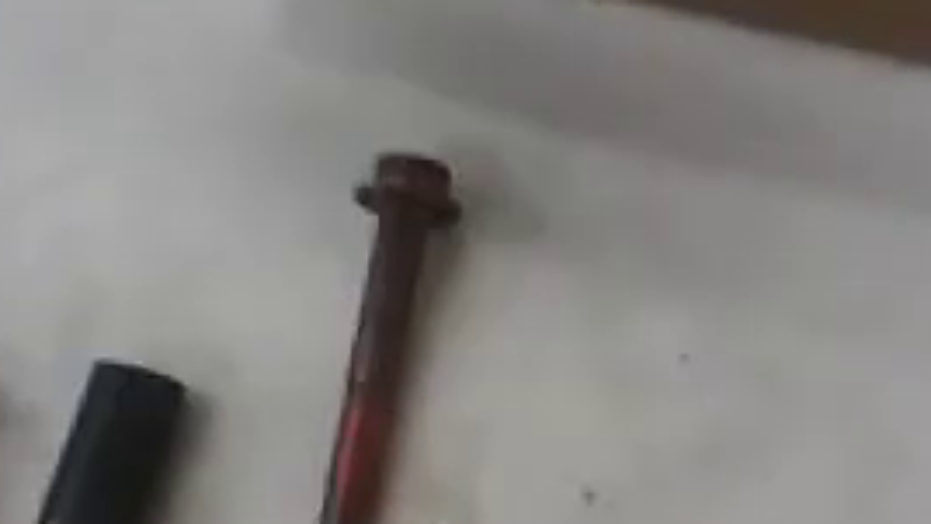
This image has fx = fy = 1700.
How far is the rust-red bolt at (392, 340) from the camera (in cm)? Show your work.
Real span ≈ 6.9 cm
Endpoints: (373, 522), (413, 157)
Span in the image = √((413 − 373)² + (522 − 157)²) = 367 px
Distance from the camera = focal length × real span ÷ span in the image = 1700 × 6.9 ÷ 367 = 32.0 cm
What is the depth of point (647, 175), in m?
0.33
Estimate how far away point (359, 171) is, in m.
0.34
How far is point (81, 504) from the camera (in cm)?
31.6
